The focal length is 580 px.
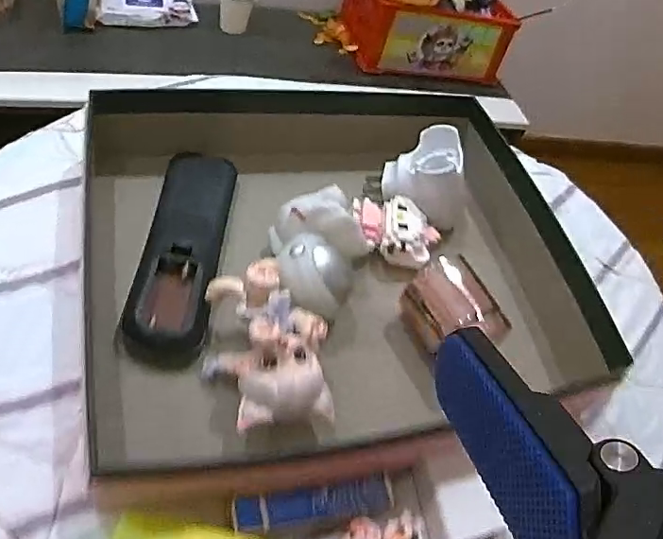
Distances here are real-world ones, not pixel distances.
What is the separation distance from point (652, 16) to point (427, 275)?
5.492ft

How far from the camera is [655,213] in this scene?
6.031ft

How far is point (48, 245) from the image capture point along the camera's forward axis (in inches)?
12.30

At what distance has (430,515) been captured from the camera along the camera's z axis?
0.904 feet

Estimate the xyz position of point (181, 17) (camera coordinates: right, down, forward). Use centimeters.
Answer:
(-28.4, -49.4, 104.1)

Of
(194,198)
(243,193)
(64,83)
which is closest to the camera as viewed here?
(194,198)

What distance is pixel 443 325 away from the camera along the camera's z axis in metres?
0.313

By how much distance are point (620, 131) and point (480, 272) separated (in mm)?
1811

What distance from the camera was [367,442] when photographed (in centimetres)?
24.0

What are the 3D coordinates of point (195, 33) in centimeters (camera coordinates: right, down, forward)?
(-25.6, -46.0, 104.9)

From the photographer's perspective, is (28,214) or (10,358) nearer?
(10,358)

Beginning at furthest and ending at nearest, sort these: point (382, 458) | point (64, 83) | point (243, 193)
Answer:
point (64, 83) > point (243, 193) > point (382, 458)

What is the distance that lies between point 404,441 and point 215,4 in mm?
1140

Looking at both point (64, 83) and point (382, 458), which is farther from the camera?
point (64, 83)

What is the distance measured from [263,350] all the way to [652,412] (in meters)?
0.280

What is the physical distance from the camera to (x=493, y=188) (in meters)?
0.411

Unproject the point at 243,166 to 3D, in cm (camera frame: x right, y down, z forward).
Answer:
(-6.0, -7.0, 39.1)

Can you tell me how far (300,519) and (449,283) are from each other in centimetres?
14.6

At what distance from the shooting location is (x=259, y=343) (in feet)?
0.849

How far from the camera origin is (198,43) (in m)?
1.030

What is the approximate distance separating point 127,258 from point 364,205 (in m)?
0.149

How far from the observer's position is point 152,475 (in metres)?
0.211

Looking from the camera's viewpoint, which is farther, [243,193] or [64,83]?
[64,83]
